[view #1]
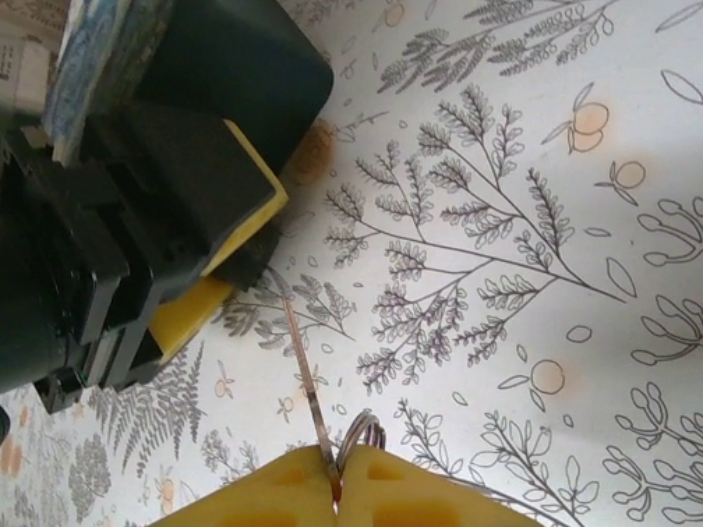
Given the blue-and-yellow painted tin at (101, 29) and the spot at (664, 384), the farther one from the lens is the blue-and-yellow painted tin at (101, 29).
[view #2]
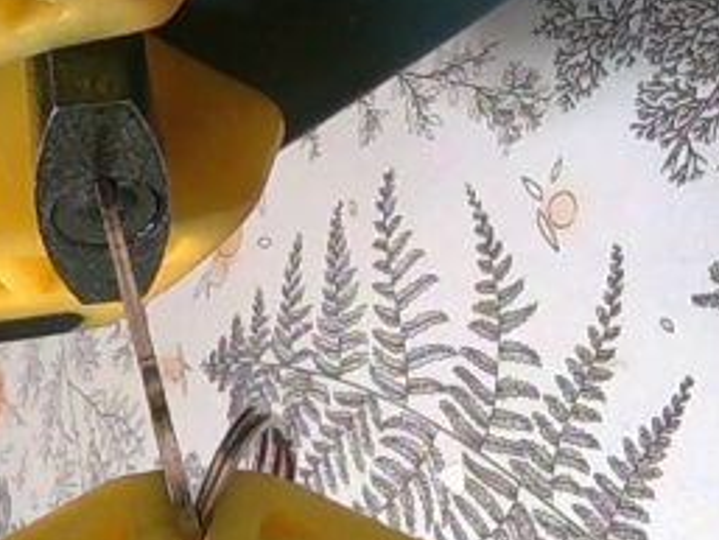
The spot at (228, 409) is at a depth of 30.4 centimeters.
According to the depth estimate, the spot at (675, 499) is 19.3 centimeters from the camera.
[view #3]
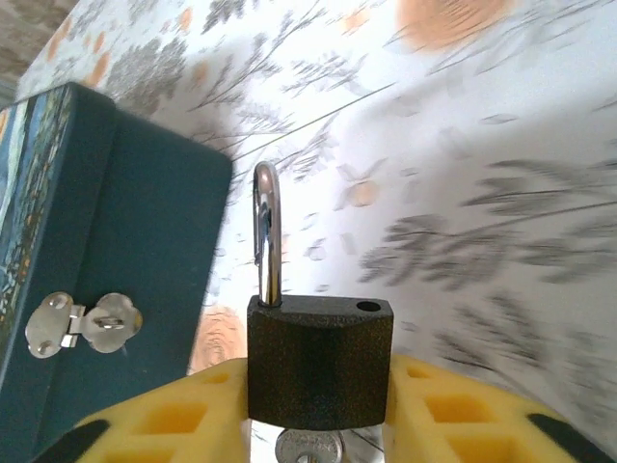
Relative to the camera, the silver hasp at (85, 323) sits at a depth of 13.4 centimeters.
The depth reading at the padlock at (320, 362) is 8.0 centimeters.
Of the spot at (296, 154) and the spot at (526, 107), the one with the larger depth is the spot at (296, 154).
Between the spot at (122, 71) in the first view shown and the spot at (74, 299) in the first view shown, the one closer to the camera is the spot at (74, 299) in the first view shown.
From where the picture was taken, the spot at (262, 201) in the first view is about 17.5 centimeters away.
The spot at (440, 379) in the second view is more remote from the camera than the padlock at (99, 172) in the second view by 14.0 centimeters.
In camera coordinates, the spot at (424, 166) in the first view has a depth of 18.7 centimeters.
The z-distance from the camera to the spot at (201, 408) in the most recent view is 7.0 centimeters.
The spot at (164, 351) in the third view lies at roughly 16.6 centimeters from the camera.
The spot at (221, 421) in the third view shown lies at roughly 6.5 centimeters from the camera.
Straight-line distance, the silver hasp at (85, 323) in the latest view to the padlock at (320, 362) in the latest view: 9.9 centimeters.
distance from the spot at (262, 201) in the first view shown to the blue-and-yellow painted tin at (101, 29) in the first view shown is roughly 13.9 centimeters
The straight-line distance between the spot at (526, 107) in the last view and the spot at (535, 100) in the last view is 0.3 centimeters.
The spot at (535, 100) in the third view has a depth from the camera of 10.6 centimeters.
